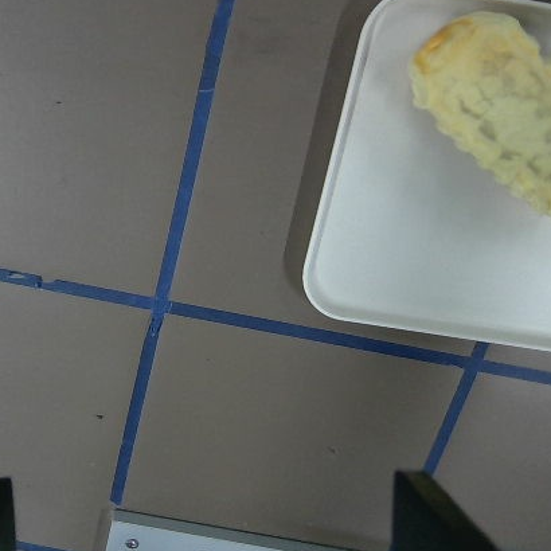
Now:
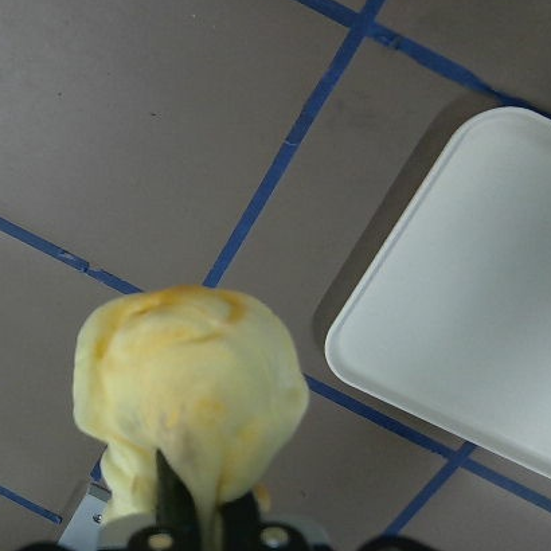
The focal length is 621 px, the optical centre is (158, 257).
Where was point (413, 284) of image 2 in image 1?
[371, 197]
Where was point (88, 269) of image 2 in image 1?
[41, 283]
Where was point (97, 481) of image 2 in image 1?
[119, 505]
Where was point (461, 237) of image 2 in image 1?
[403, 133]
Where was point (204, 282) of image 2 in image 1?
[164, 261]
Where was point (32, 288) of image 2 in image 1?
out of view
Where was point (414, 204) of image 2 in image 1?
[346, 114]
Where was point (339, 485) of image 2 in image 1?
[365, 430]
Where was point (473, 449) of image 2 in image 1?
[486, 349]
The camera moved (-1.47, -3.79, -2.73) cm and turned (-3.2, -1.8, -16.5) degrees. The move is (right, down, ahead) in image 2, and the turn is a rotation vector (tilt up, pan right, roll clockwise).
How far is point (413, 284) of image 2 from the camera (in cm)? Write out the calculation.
Same point in image 1: (371, 197)
Lens distortion: small
Without the rotation = (371, 197) rotated by (3.2, 1.8, 16.5) degrees = (407, 228)
Disparity in y = 228 - 284 = -56 px
Pixels from centre = 228 - 257 = -29 px
Depth = (focal length · move down - pixels from centre · move ahead) / disparity = (621 · (-3.79) - (-29) · (-2.73)) / (-56) = (-2353.59 - 79.17) / (-56) = -2432.76 / (-56) = 43.4 cm
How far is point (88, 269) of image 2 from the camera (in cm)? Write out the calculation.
Same point in image 1: (41, 283)
Lens distortion: small
Without the rotation = (41, 283) rotated by (3.2, 1.8, 16.5) degrees = (63, 217)
Disparity in y = 217 - 269 = -52 px
Pixels from centre = 217 - 257 = -40 px
Depth = (focal length · move down - pixels from centre · move ahead) / disparity = (621 · (-3.79) - (-40) · (-2.73)) / (-52) = (-2353.59 - 109.2) / (-52) = -2462.79 / (-52) = 47.4 cm
